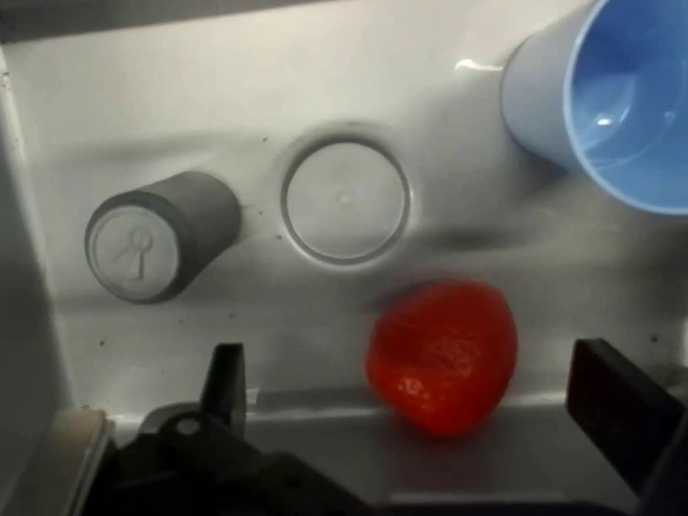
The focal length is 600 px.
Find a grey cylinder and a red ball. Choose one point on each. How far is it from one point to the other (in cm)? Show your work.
Grey cylinder: at (161, 239), depth: about 14.3 cm
Red ball: at (444, 357), depth: about 17.0 cm
Difference across the image: about 8.0 cm
Depth difference = 17.0 - 14.3 = 2.7 cm
Distance = sqrt(difference across the image^2 + depth difference^2) = sqrt(8.0^2 + 2.7^2) = 8.4 cm
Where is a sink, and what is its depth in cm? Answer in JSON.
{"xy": [144, 353], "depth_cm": 21.4}
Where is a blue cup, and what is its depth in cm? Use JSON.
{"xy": [677, 107], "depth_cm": 14.9}
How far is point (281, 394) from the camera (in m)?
0.213
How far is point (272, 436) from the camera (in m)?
0.200
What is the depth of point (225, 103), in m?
0.189
